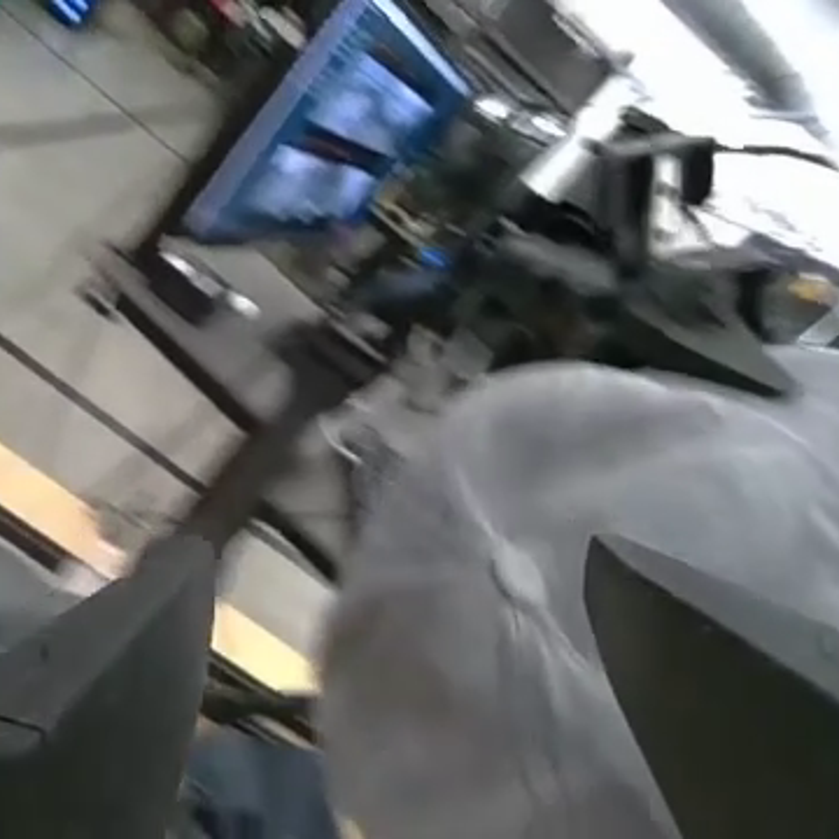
### Is the grey cloth at column 809, row 492 on the left or right of the gripper as seen in the photo?
right

### Distance the end effector must still advance to draw even with the grey cloth at column 809, row 492 (metres)?
0.128m

